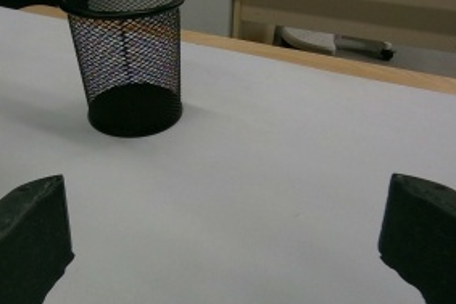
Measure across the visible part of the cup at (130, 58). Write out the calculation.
Actual span ≈ 7.6 cm
Endpoints: (78, 58), (179, 58)
Span in pixels = 179 - 78 = 101 px
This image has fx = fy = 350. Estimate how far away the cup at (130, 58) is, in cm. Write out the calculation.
Depth = focal length × actual span / span in pixels = 350 × 7.6 / 101 = 26.3 cm
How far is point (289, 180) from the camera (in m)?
0.242
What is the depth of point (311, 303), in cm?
17.2
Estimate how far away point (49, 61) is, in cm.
40.1
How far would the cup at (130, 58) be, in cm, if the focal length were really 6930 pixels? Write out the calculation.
Depth = focal length × actual span / span in pixels = 6930 × 7.6 / 101 = 521.5 cm
